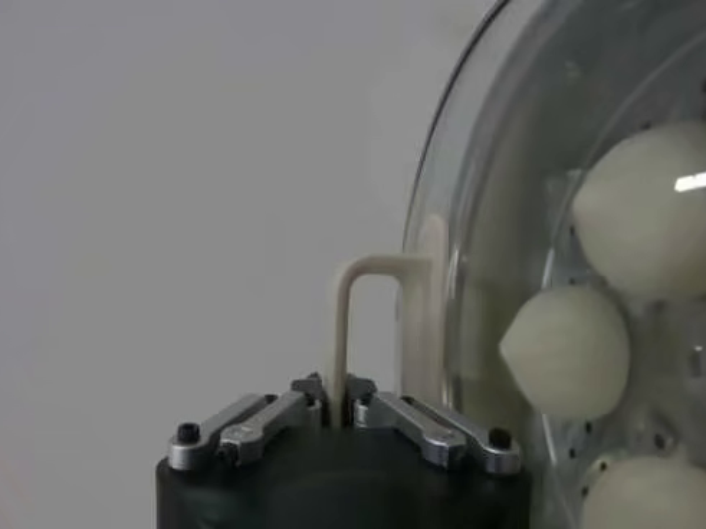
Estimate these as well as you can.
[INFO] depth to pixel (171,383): 50.4 centimetres.
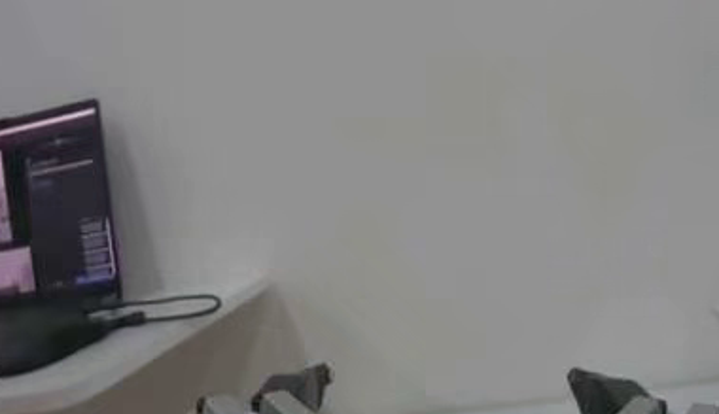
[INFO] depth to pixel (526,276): 70.8 centimetres.
